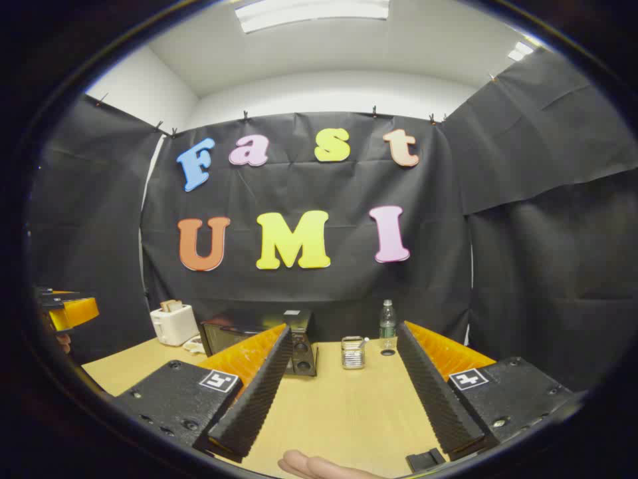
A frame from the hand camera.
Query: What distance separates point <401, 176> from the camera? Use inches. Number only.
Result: 41.9
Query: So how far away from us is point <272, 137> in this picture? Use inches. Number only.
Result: 44.7
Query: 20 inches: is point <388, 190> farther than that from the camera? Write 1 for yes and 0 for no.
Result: 1
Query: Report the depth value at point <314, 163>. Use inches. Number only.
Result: 43.3
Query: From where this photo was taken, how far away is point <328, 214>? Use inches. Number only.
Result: 41.2
